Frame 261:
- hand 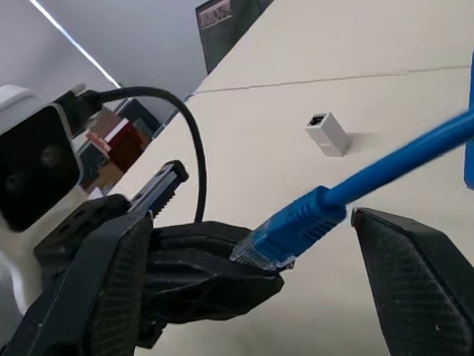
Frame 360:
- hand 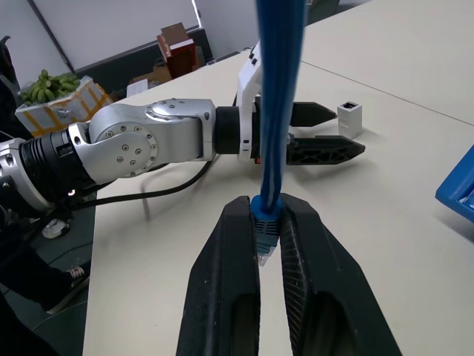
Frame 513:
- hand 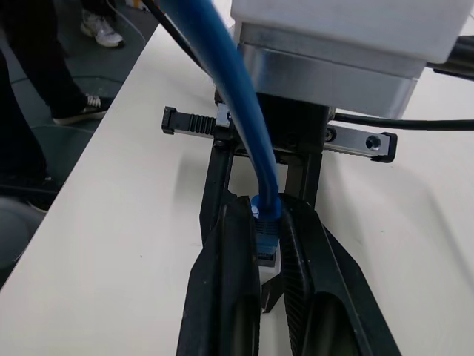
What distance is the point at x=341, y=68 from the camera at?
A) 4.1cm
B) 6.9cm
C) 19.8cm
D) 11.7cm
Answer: B
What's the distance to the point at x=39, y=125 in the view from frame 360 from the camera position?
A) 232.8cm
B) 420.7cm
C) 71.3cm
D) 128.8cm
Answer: D
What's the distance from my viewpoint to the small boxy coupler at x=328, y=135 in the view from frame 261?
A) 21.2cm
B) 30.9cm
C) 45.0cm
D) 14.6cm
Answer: B
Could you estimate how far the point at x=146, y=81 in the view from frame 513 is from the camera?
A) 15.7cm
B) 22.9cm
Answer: B
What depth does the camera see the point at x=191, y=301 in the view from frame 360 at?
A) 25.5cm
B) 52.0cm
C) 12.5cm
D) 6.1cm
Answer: D
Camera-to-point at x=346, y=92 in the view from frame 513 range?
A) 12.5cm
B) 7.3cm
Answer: B
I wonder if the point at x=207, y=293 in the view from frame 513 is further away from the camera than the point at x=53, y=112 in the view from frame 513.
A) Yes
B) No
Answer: B
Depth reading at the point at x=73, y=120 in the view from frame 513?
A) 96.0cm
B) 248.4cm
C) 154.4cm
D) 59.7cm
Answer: A
